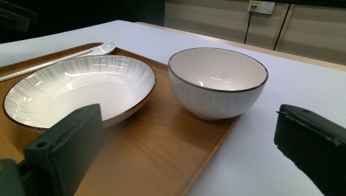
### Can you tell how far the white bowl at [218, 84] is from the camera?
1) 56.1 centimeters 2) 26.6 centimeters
2)

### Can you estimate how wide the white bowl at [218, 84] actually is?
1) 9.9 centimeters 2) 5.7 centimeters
1)

